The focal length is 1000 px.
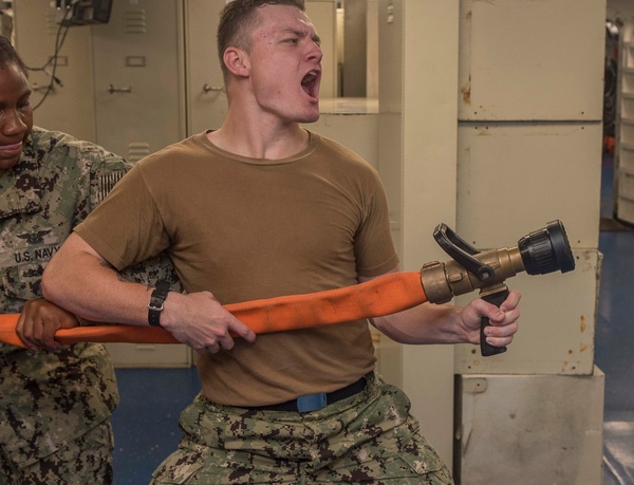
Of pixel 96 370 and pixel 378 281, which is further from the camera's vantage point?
pixel 96 370

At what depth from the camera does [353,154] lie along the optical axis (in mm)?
2307

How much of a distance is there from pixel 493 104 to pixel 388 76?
0.47 m

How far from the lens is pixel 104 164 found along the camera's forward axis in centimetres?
241

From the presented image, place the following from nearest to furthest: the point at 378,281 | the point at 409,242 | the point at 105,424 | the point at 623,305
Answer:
the point at 378,281
the point at 105,424
the point at 409,242
the point at 623,305

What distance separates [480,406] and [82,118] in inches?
132

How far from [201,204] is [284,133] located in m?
0.26

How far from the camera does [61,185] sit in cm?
237

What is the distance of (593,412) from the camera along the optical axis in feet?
13.7

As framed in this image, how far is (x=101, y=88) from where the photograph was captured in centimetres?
604

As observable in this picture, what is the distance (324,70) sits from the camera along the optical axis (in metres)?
7.20

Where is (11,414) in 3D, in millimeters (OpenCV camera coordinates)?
(-723, 407, 2307)

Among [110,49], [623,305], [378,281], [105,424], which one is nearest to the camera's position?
[378,281]

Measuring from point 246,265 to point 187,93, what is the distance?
13.8 ft

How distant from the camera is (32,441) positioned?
2305 mm

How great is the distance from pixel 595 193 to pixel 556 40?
63 centimetres

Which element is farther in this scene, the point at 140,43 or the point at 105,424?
the point at 140,43

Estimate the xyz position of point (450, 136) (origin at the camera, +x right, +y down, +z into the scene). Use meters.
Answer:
(0.52, -0.41, 3.93)

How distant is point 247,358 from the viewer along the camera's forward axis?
2113 mm

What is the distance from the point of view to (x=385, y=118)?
4.29 m

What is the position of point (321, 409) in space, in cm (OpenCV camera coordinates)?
(1, 35, 209)

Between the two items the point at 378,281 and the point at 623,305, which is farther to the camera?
the point at 623,305

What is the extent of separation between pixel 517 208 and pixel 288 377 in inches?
86.2
